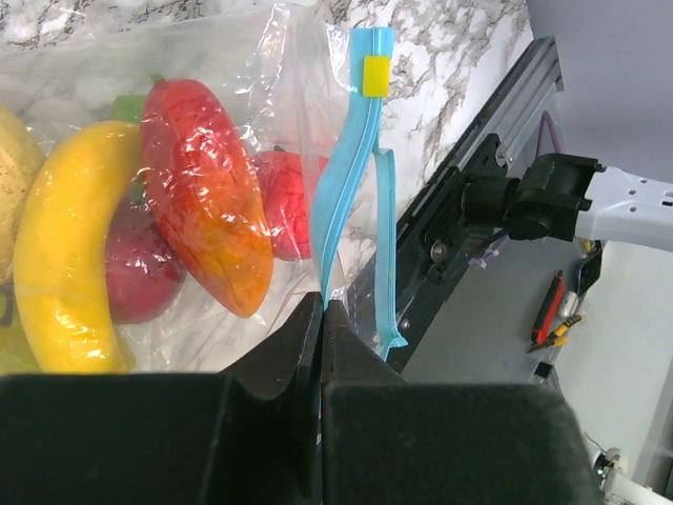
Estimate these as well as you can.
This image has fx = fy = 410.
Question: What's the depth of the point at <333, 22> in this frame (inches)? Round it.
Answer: 14 in

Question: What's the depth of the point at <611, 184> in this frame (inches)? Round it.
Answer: 16 in

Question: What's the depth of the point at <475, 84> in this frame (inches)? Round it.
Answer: 20 in

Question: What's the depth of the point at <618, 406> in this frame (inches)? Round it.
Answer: 86 in

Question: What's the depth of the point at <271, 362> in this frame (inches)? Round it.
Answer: 3 in

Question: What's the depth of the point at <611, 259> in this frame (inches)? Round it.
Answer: 105 in

